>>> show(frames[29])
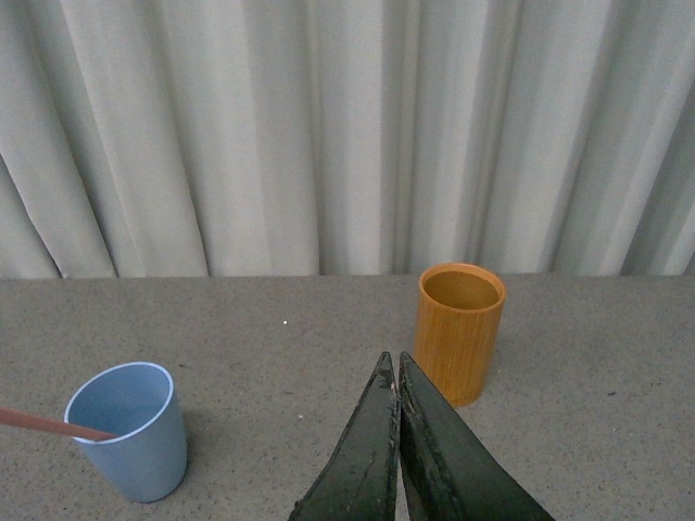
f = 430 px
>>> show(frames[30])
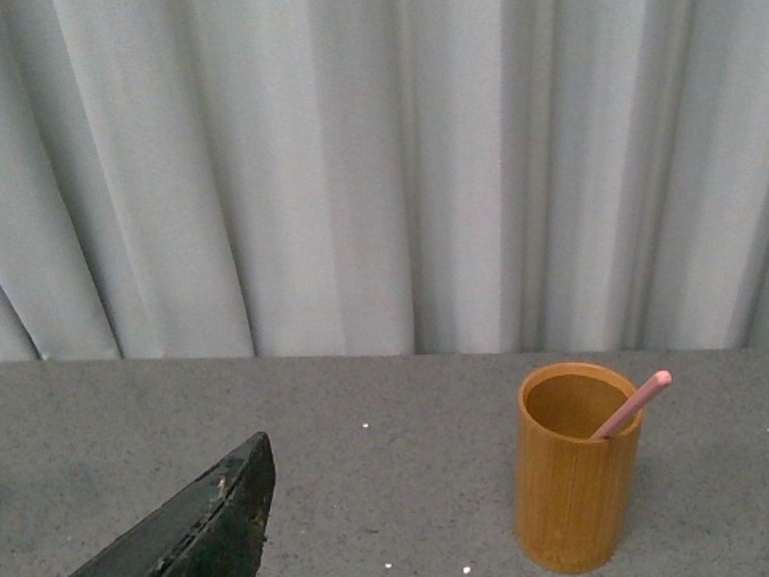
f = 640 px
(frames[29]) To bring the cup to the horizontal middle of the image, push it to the right.
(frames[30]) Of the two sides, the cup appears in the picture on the right.
